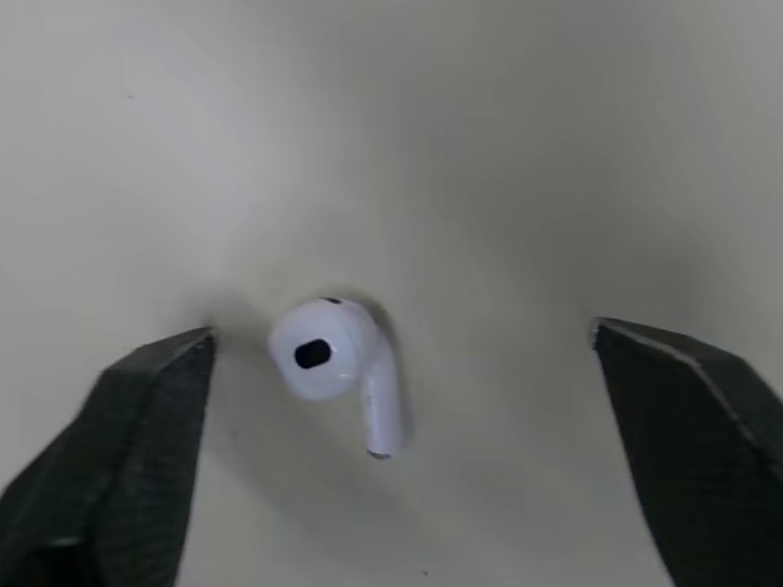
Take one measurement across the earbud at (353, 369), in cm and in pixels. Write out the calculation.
Physical span ≈ 1.6 cm
Edges: (324, 399), (385, 338)
Apparent span = √((385 - 324)² + (399 - 338)²) = 86 px
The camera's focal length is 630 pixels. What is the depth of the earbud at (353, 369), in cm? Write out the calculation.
Distance = focal length × physical span / apparent span = 630 × 1.6 / 86 = 11.7 cm
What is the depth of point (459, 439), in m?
0.12
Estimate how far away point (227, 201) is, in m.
0.11
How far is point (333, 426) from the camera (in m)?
0.12
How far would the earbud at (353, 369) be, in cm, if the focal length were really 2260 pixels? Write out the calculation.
Distance = focal length × physical span / apparent span = 2260 × 1.6 / 86 = 42.0 cm
